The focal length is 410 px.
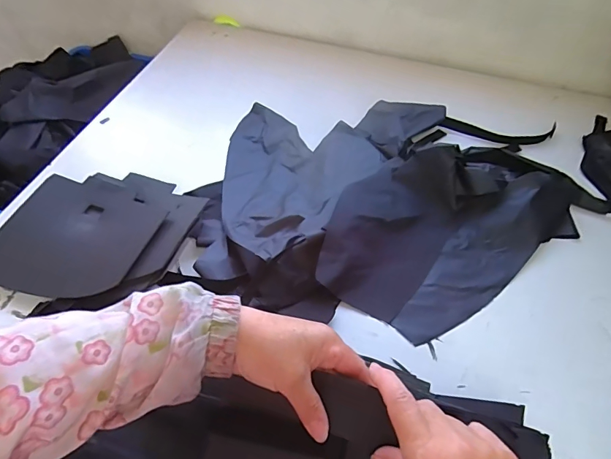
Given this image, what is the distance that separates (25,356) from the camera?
0.823 ft

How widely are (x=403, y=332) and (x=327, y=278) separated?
12.2 cm

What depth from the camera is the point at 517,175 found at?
0.65 meters

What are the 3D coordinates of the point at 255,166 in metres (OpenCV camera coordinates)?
(-0.086, -0.109, 0.702)

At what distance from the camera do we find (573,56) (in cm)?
79.3

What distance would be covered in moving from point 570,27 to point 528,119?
0.18 metres

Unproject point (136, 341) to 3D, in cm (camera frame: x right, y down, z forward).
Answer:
(-11.5, 7.6, 27.7)

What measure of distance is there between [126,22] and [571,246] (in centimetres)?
112.3

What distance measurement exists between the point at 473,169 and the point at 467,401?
0.35 m

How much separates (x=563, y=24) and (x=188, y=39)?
75.5cm

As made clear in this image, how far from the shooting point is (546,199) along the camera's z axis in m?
0.63

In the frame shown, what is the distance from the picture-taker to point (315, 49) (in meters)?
0.97

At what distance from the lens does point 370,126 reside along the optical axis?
75.3cm

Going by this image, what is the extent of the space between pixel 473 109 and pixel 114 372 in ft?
2.61

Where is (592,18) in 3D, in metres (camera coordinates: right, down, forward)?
(0.521, -0.383, 0.740)

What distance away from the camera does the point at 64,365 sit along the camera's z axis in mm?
256

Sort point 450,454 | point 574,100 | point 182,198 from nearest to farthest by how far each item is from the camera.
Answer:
point 450,454, point 182,198, point 574,100

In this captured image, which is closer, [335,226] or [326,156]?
[335,226]

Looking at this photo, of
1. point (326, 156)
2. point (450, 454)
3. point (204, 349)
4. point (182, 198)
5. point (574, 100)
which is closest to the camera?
point (450, 454)

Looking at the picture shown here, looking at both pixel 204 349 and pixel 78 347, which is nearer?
pixel 78 347

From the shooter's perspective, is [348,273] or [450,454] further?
[348,273]

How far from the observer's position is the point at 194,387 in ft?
0.98

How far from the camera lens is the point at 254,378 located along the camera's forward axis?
0.31 metres
